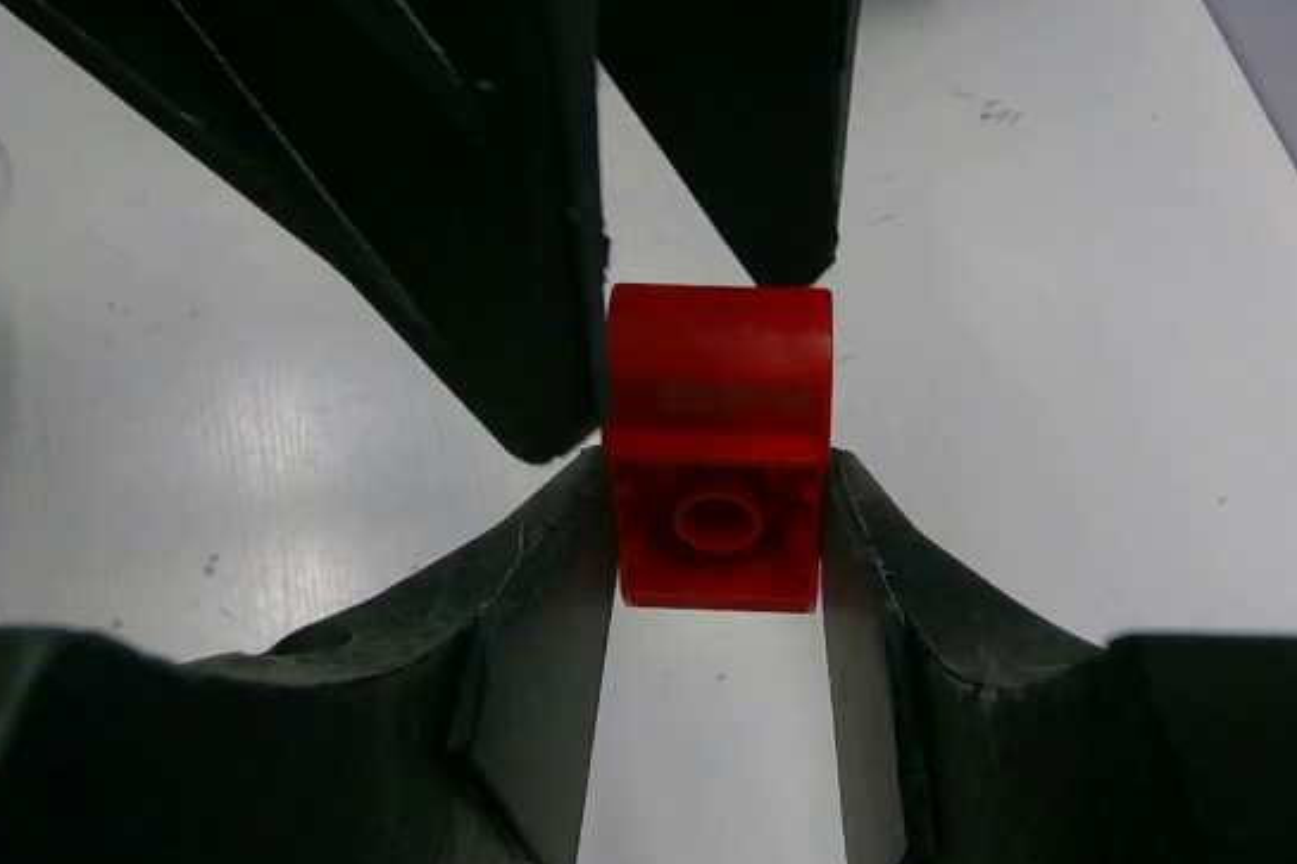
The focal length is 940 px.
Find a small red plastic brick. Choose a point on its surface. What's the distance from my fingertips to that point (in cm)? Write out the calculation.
Where the fingertips would meet: pixel (717, 470), depth ≈ 14.9 cm
Small red plastic brick: pixel (719, 429), depth ≈ 13.1 cm
Forward = object depth − fingertip depth = 13.1 − 14.9 = -1.8 cm
Right of the fingertips ≈ 0.1 cm
Down from the fingertips ≈ -0.8 cm
Total distance = √(forward² + right² + down²) = √((-1.8)² + 0.1² + (-0.8)²) = 2.0 cm
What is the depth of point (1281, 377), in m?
0.504
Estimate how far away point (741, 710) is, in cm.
40.5
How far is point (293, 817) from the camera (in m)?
0.052
